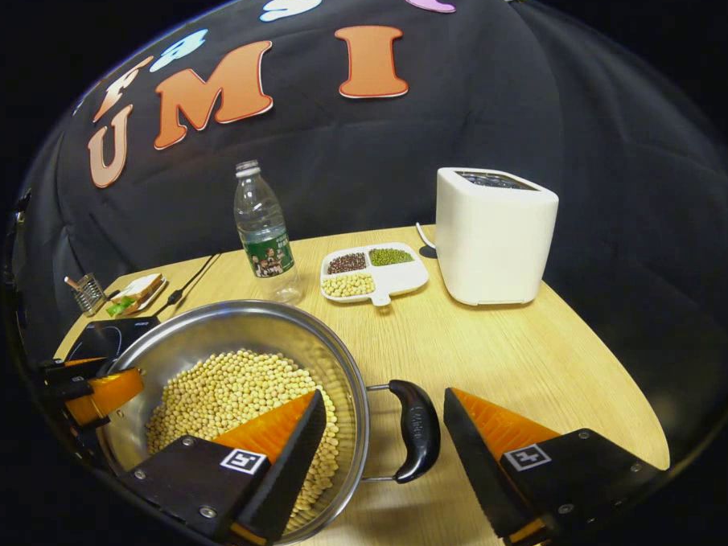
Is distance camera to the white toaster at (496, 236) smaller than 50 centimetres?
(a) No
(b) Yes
b
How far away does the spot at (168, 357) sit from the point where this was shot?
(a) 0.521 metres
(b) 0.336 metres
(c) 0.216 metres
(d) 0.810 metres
c
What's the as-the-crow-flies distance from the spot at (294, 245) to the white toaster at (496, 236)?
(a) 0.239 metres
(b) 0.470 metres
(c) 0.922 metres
b
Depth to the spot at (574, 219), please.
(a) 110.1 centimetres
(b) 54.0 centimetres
b
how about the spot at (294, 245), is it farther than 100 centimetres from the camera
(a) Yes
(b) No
b
